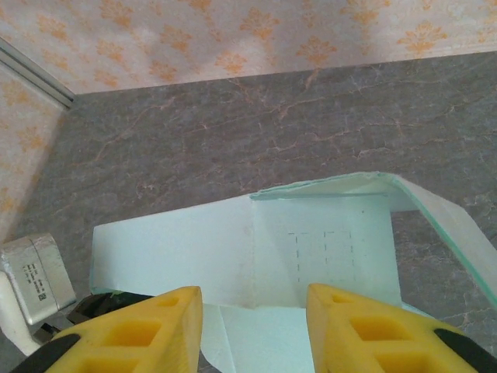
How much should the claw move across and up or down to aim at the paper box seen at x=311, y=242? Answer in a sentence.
In its own frame, the gripper should go toward the paper box seen at x=311, y=242 by 0.020 m right and 0.009 m up.
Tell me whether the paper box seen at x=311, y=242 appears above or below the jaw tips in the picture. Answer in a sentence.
In the picture, the paper box seen at x=311, y=242 is above the jaw tips.
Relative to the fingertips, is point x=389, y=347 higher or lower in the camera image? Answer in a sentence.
Point x=389, y=347 is lower in the camera image.
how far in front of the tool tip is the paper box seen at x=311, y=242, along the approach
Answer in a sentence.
The forward offset of the paper box seen at x=311, y=242 from the gripper's fingertips along the gripper's axis is 0.016 m.
